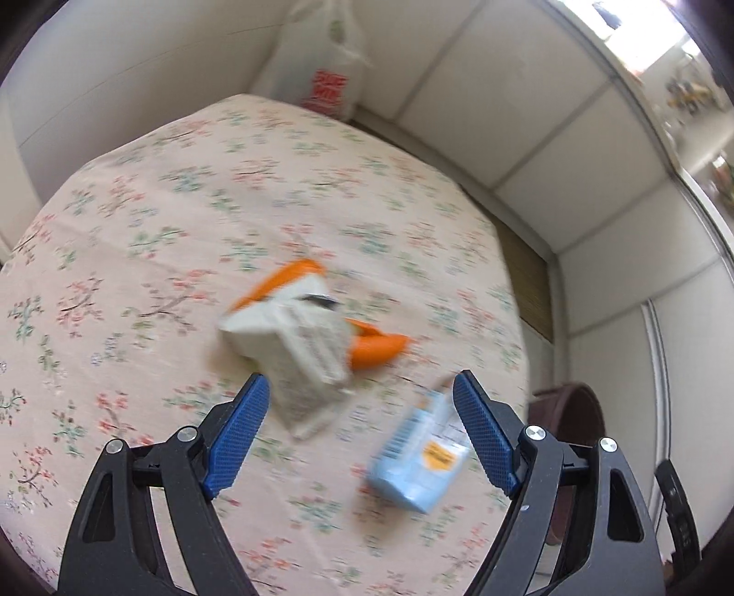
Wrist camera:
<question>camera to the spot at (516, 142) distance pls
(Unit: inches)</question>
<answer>about 26.4 in</answer>
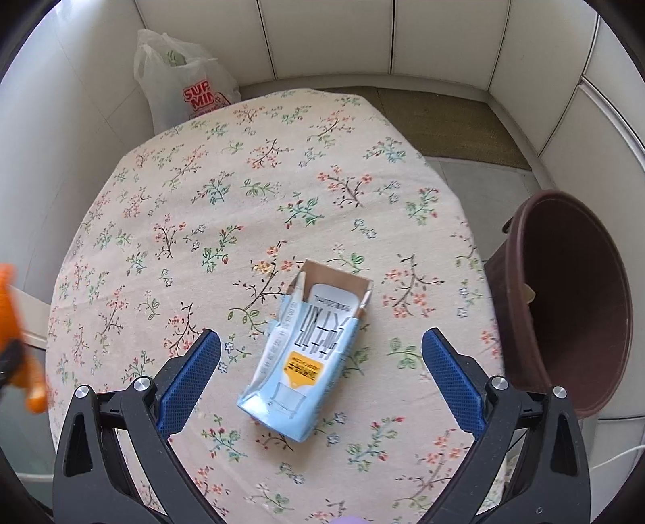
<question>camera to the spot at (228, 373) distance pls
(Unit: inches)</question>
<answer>about 7.0 in</answer>
